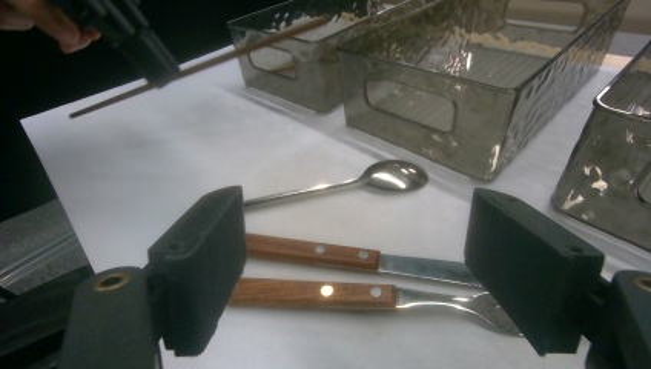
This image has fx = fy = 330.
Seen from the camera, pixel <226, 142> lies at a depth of 13.3in.
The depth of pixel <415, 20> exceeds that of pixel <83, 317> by 12.0in.
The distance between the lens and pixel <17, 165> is 41.9in.
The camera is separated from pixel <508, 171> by 10.2in.
